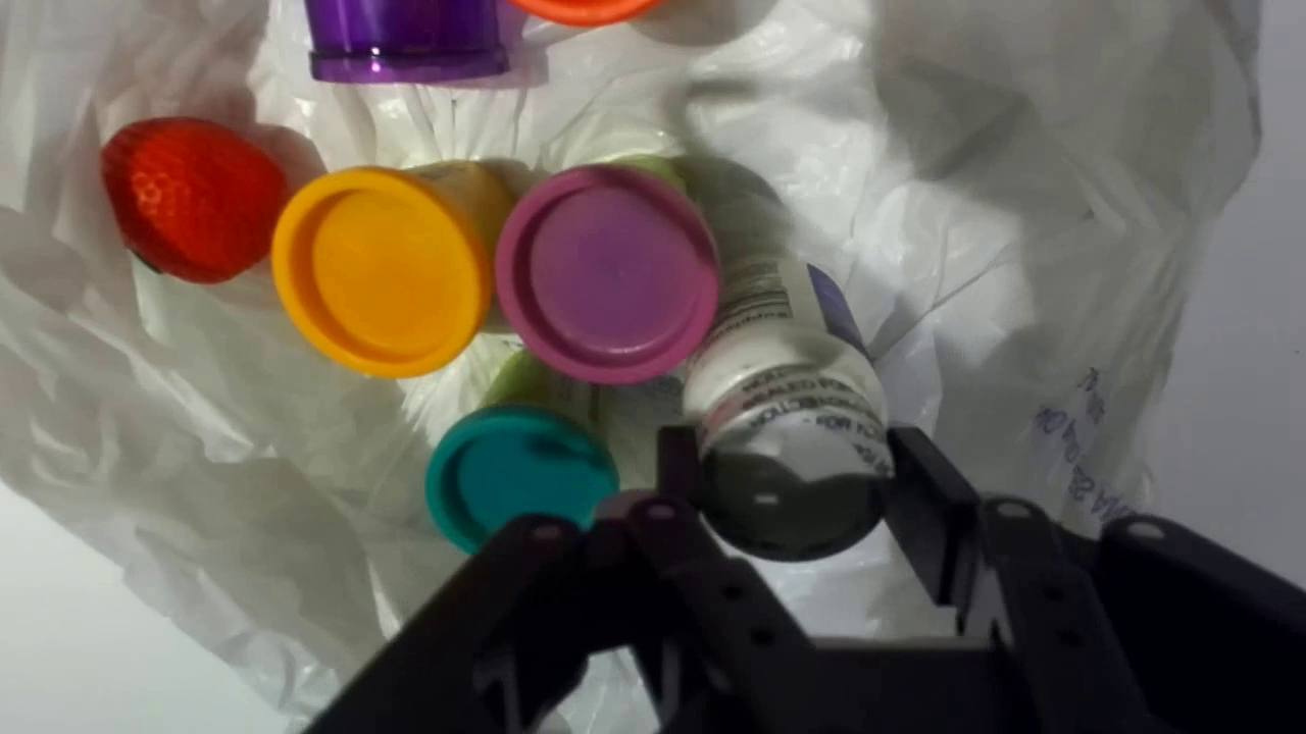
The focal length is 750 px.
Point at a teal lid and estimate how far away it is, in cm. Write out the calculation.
Pixel: (518, 462)
Edge pixels: (426, 492), (609, 452)
Span in the image = √((609 - 426)² + (492 - 452)²) = 187 px
Real span ≈ 4.9 cm
Depth = focal length × real span / span in the image = 750 × 4.9 / 187 = 19.7 cm
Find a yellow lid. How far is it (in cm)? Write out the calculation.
Pixel: (383, 273)
Edge pixels: (293, 198), (467, 344)
Span in the image = √((467 - 293)² + (344 - 198)²) = 227 px
Real span ≈ 5.0 cm
Depth = focal length × real span / span in the image = 750 × 5.0 / 227 = 16.5 cm
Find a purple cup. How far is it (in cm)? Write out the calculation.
Pixel: (388, 42)
Edge pixels: (312, 41), (498, 41)
Span in the image = 498 - 312 = 186 px
Real span ≈ 4.1 cm
Depth = focal length × real span / span in the image = 750 × 4.1 / 186 = 16.5 cm
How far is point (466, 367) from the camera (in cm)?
23.7
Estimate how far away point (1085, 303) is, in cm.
17.8
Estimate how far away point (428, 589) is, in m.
0.246
